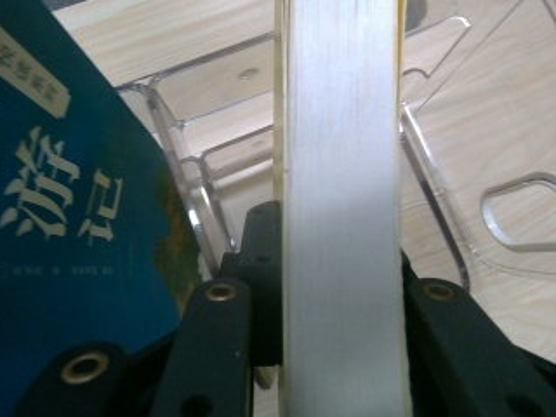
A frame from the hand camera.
**depth check: the surface at (87,26) beyond the blue book at (9,226)? Return a boolean.**
True

**How far off is the surface at (35,289) from whoever took this picture? Report lengths in centimeters. Number only.**
9.0

**What's the straight distance from the surface at (35,289) over to the blue book at (9,226)? Report lengths in centimeters. Number only.**
1.9

**Which lies at the greater depth: the surface at (235,96) or the surface at (482,169)?**
surface at (482,169)

**How far back is the surface at (174,292) relative to the surface at (13,186), as seen by the camera? Report lengths in centimeters. Number only.**
11.9

